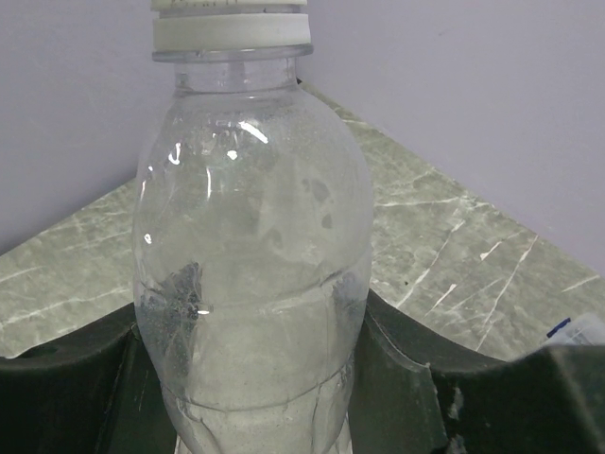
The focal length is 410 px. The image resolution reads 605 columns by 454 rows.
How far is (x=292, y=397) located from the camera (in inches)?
3.38

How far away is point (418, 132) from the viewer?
716 millimetres

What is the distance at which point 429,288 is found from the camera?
0.587 m

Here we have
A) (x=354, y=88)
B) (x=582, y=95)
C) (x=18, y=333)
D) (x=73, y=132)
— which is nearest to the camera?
(x=582, y=95)

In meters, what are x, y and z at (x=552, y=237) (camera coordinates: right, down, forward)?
(0.370, 0.016, 0.623)

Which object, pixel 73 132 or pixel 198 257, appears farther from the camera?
pixel 73 132

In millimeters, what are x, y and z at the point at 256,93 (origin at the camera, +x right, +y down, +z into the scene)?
(-9, -27, 83)

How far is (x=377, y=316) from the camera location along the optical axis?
0.098m

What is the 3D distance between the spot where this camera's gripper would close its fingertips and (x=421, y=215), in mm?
552

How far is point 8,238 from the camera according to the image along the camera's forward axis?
0.653 metres

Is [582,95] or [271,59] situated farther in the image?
[582,95]

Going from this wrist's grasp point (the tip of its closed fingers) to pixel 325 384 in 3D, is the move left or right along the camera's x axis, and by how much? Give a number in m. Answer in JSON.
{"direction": "right", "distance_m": 0.018}

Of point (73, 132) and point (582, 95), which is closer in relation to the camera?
point (582, 95)

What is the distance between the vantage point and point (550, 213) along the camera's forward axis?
60.6 cm

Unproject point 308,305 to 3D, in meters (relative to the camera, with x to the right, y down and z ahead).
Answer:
(0.001, 0.016, 0.083)

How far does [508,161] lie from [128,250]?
0.591m

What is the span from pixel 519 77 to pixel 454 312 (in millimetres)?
318

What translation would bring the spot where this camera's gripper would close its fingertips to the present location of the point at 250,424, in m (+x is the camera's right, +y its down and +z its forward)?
(0.002, 0.023, -0.064)

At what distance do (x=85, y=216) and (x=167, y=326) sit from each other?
684 mm

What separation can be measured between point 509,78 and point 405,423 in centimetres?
58.8

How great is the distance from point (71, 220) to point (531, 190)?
28.54 inches

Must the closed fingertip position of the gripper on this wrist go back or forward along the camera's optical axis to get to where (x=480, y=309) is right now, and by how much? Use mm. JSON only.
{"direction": "forward", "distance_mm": 419}

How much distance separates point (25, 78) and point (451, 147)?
636mm

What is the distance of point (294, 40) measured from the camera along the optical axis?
8.1cm

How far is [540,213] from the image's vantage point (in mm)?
618

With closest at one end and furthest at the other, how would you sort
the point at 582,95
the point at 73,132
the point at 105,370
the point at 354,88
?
the point at 105,370 < the point at 582,95 < the point at 73,132 < the point at 354,88

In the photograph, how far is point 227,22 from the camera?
0.072 meters
